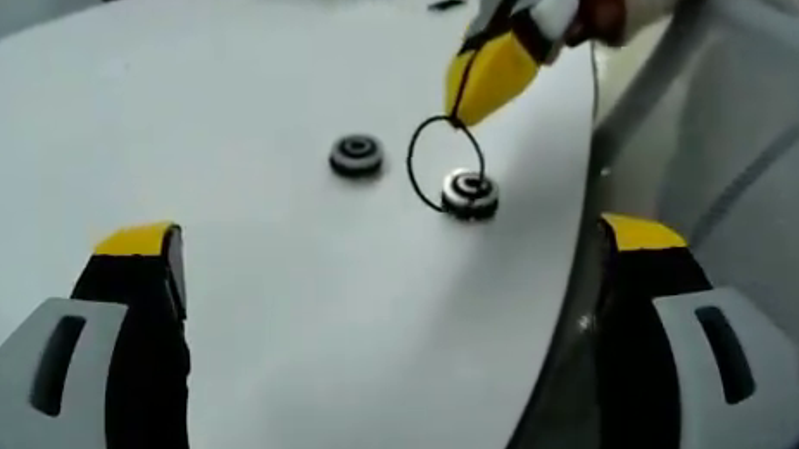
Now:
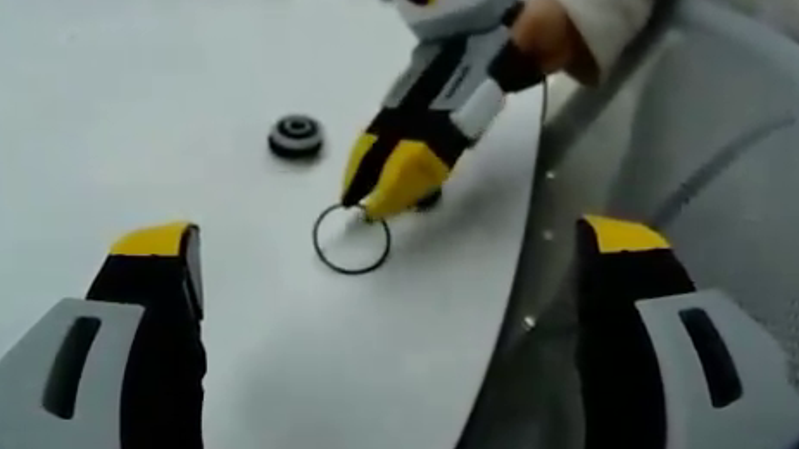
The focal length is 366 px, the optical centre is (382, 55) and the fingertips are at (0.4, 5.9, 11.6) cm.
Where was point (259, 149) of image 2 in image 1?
[319, 170]
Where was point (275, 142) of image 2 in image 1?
[336, 162]
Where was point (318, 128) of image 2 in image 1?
[377, 146]
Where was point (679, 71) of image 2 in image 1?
[720, 72]
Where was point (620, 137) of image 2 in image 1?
[667, 141]
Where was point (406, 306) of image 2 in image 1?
[463, 316]
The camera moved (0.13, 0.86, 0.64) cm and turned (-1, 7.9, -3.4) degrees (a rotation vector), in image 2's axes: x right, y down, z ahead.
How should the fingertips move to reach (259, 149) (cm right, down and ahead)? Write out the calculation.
Match in image 1: (319, 170)
Lens distortion: too large to triangulate
Estimated depth ~ 27.0 cm
Right of the camera ~ -9.7 cm
Down from the camera ~ 7.4 cm
From the fingertips = (right, down, depth) - fingertips = (-9.7, 7.4, 27.0) - (0.4, 5.9, 11.6) = (-10.1, 1.5, 15.4) cm
Between the fingers? no
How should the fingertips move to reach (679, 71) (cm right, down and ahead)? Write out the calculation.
Match in image 1: (720, 72)
Lens distortion: too large to triangulate
Estimated depth ~ 21.0 cm
Right of the camera ~ 22.4 cm
Down from the camera ~ 1.2 cm
From the fingertips = (right, down, depth) - fingertips = (22.4, 1.2, 21.0) - (0.4, 5.9, 11.6) = (22.0, -4.7, 9.4) cm
Between the fingers? no
